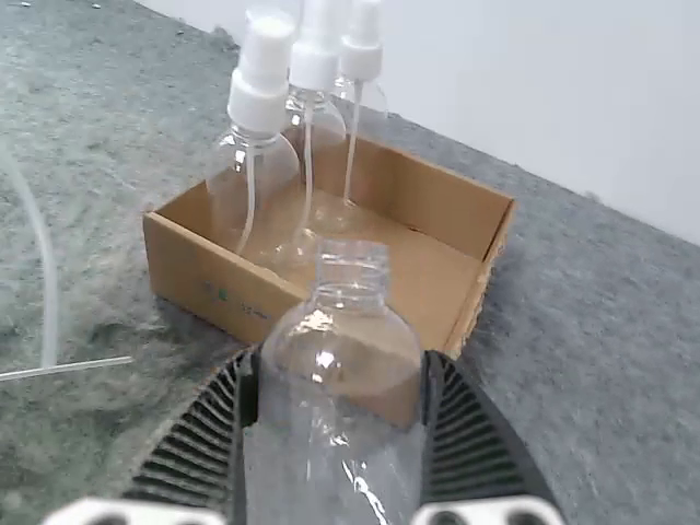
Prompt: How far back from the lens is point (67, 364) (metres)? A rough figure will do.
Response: 0.22 m, roughly.

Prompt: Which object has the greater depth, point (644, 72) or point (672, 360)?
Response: Point (644, 72).

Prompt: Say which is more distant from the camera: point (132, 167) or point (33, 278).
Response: My answer is point (132, 167).

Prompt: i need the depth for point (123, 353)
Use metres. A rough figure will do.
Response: 0.23 m.

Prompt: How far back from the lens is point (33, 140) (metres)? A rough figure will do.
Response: Approximately 0.34 m.

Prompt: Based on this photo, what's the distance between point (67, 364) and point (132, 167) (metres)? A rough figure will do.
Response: Somewhere around 0.15 m.

